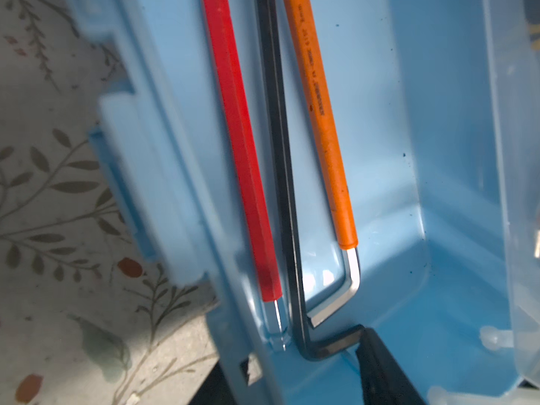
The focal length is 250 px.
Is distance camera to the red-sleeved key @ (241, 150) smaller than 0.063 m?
Nope

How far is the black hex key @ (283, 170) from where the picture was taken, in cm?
12.0 cm

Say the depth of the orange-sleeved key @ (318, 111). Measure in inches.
4.6 in

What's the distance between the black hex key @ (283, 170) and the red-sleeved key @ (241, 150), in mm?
21 mm

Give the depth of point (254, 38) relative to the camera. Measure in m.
0.113 m

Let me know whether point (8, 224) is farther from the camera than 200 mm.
Nope

